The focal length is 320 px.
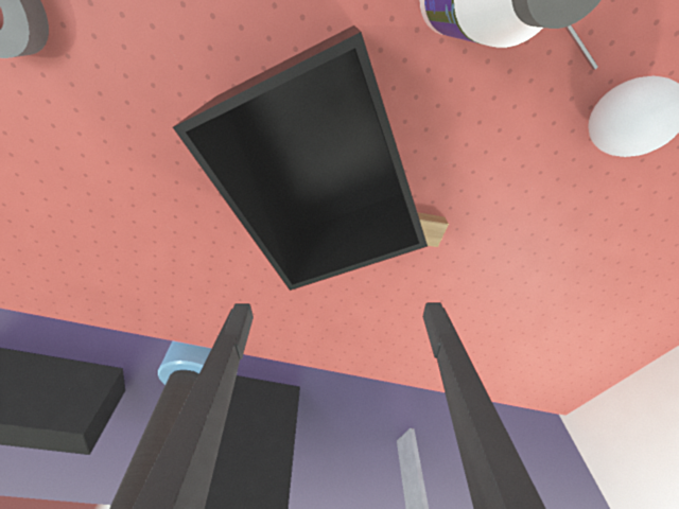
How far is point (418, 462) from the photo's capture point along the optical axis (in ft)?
6.815

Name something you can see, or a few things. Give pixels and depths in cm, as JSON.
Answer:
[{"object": "bin", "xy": [310, 163], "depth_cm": 29.2}, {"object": "ball", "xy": [636, 117], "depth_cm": 22.5}, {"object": "hex key", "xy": [581, 47], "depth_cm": 23.8}]

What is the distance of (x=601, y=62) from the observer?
0.809ft

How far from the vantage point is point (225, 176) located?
0.724 feet

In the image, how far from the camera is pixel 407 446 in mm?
2207

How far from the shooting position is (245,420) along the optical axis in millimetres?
1656

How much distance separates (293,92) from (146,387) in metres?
2.197

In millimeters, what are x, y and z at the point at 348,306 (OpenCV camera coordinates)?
(12, 68, 414)

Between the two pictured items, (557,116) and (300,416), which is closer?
(557,116)

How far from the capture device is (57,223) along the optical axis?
33.3 centimetres

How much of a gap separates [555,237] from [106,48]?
0.448 metres

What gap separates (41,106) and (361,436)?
100.64 inches

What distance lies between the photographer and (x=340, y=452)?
249.6cm

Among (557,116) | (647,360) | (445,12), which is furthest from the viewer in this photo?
(647,360)

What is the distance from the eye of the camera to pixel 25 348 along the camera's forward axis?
1.663m

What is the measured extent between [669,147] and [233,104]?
0.376 meters

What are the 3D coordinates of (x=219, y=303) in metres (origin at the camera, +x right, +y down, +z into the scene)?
(-0.155, 0.064, 0.409)

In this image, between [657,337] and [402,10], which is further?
[657,337]
